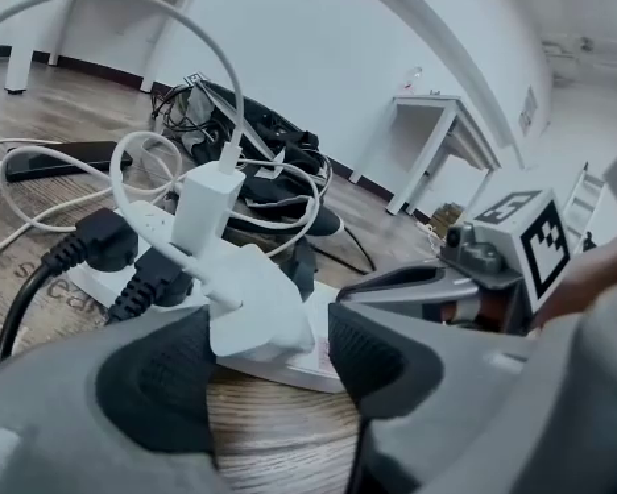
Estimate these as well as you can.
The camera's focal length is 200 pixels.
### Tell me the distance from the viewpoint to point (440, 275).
The camera is 155 mm from point (440, 275).

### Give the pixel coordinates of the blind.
I can't see the blind here.

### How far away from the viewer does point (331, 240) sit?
Somewhere near 369 mm.

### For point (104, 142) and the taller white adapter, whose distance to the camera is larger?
Point (104, 142) is further away.

